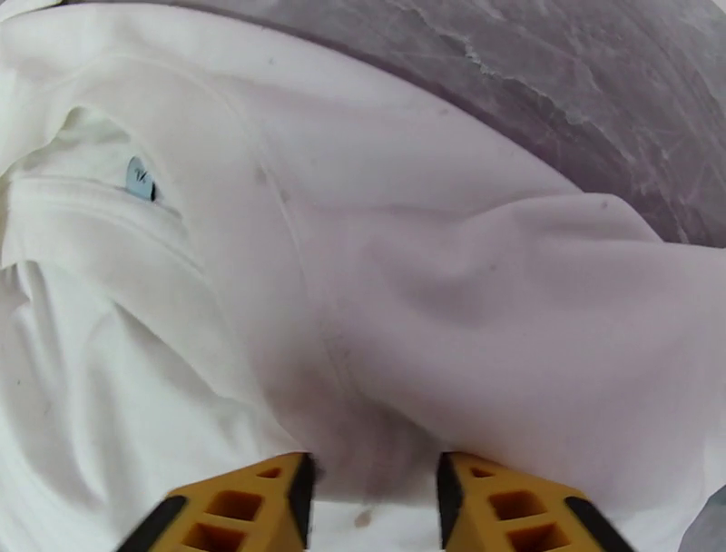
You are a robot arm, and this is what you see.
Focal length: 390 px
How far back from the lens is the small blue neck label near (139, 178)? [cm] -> Looks like 11 centimeters.
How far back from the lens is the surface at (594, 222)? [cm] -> Looks like 10 centimeters.
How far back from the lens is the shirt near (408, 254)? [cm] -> Looks like 10 centimeters.
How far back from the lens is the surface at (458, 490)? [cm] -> Looks like 7 centimeters.
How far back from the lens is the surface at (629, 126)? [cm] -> Looks like 11 centimeters.
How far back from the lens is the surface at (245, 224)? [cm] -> Looks like 10 centimeters.
